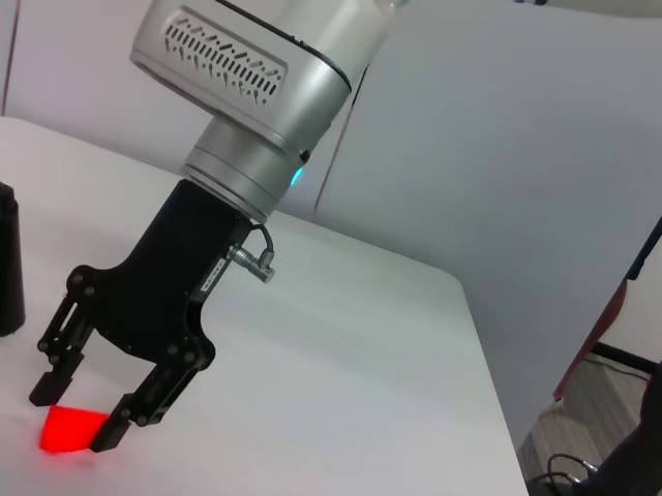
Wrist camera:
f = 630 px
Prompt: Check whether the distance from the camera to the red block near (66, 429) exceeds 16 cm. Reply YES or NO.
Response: YES

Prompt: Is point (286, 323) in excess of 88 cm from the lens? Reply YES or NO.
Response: NO

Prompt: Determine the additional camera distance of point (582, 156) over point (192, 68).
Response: ~45.6 cm

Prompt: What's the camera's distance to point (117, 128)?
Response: ~74.8 cm

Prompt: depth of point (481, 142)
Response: ~73.6 cm

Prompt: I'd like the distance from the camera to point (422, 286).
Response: ~71.2 cm

